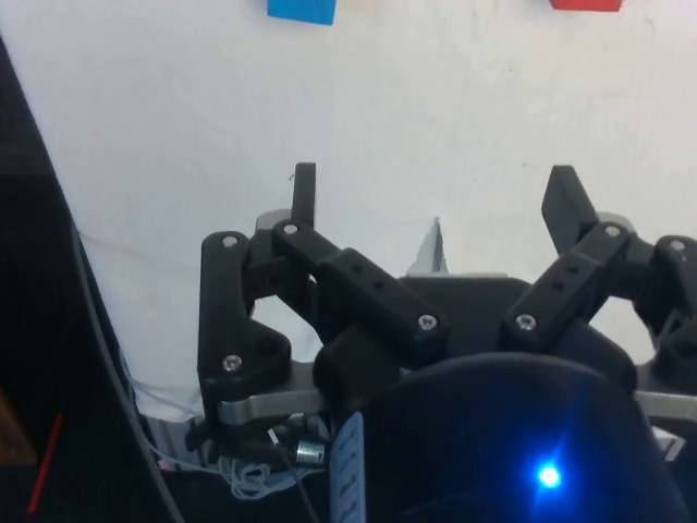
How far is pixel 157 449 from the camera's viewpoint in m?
0.99

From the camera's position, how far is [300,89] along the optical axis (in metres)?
0.59

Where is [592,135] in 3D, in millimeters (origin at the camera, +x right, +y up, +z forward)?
(228, 129, 627)

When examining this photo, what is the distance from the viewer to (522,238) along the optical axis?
714 mm

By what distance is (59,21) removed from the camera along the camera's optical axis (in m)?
0.54

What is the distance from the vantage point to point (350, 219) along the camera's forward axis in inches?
27.20

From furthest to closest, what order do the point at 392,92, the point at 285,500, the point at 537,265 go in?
1. the point at 285,500
2. the point at 537,265
3. the point at 392,92

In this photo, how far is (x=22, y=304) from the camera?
4.050 ft

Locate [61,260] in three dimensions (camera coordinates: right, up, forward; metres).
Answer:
(-0.560, 0.024, 1.293)

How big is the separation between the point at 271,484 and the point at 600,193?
64.2 cm

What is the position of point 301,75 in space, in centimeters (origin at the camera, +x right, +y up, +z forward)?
(-4.3, 17.2, 57.7)

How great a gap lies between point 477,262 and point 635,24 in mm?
282

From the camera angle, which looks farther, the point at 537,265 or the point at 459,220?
the point at 537,265

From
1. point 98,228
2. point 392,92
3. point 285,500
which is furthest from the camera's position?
point 285,500

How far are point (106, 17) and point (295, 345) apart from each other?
0.43 m

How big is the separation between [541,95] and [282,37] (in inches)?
9.23

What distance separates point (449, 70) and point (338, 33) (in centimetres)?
10.2

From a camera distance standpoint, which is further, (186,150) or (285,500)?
(285,500)

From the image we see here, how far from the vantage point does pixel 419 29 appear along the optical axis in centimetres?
55.1

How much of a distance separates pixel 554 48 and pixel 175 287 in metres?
0.47

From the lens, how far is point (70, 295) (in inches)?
49.28

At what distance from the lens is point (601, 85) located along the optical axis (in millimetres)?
591
